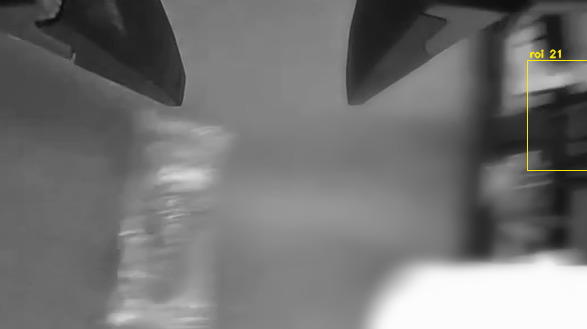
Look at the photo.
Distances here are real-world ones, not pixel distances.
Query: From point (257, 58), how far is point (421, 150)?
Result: 18 cm
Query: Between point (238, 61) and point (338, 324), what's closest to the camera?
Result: Point (238, 61)
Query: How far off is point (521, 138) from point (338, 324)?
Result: 27 cm
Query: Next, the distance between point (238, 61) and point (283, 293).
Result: 11 cm
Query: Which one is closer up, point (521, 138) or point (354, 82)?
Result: Point (354, 82)
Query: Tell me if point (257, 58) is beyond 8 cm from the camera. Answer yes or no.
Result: Yes
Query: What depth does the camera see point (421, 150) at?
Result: 31 cm
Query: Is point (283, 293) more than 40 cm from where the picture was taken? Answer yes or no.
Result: No
